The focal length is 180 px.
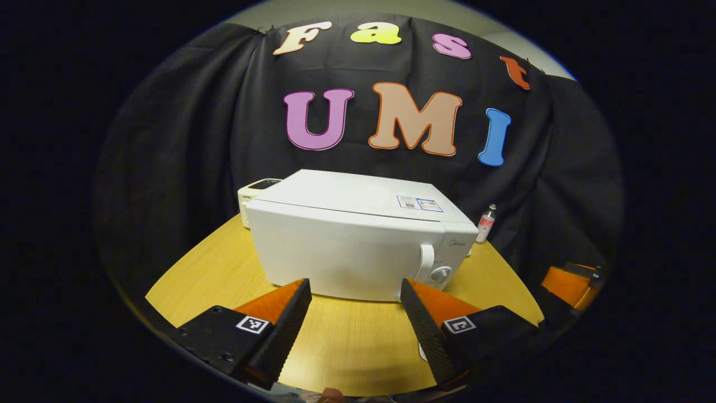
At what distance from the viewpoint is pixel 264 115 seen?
0.648m

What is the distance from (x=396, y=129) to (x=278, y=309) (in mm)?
679

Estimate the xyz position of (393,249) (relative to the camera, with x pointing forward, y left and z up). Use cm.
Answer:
(26.2, -5.4, -7.8)

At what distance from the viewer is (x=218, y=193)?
697 millimetres

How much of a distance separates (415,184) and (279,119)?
2.166 ft

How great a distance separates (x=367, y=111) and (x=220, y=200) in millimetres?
837

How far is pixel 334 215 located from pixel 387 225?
76 mm

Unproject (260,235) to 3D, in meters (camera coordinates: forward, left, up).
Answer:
(0.272, 0.168, -0.059)

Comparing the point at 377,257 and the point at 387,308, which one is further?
the point at 387,308

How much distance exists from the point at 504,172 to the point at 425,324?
781 millimetres

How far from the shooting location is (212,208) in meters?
0.672

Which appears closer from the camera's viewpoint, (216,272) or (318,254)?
(318,254)

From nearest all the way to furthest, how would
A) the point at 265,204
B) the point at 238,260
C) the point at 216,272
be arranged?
the point at 265,204 < the point at 216,272 < the point at 238,260

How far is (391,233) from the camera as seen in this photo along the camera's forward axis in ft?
0.820

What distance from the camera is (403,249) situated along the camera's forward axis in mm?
261

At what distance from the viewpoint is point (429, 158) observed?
0.630 m

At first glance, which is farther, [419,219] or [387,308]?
[387,308]

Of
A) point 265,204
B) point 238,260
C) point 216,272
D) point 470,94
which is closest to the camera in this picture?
point 265,204

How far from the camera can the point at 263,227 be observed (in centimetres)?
26.4

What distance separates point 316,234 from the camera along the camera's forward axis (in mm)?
261

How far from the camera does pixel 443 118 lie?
1.806 ft

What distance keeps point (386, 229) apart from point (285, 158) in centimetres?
66.5

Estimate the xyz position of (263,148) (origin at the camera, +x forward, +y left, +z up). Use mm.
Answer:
(709, 437, 301)
